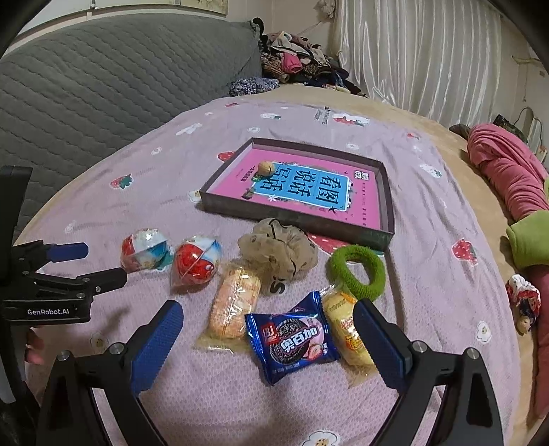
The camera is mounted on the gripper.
**Between the surface at <242, 226> and the yellow cake packet seen at <346, 330>, how far is it? (in centimetres)**
Approx. 20.6 cm.

**how far away is the surface at <140, 268> from the blue cookie packet seen at <289, 338>
(in centimetres)**
Approx. 19.7 cm.

**Estimate the camera's range to the beige scrunchie seen at <276, 249>. (in centimetres)**
Approx. 20.7 cm.

**Depth order question: does the orange wafer packet seen at <234, 306> come after the dark box seen at <292, 217> going away from the camera?**
No.

**How big is the depth gap between the surface at <242, 226> and the surface at <140, 268>? (in centimetres)**
Approx. 8.6 cm.

**So how far away from us is the blue cookie packet seen at <289, 338> in this picture? (in centimetres)**
Approx. 16.7 cm.

**I'd like the distance from the camera to the yellow cake packet seen at <346, 330>. (in centimetres)**
Approx. 17.0 cm.

**The orange wafer packet seen at <234, 306> and the beige scrunchie seen at <276, 249>: distance? (in centimetres)**
Approx. 6.7 cm.

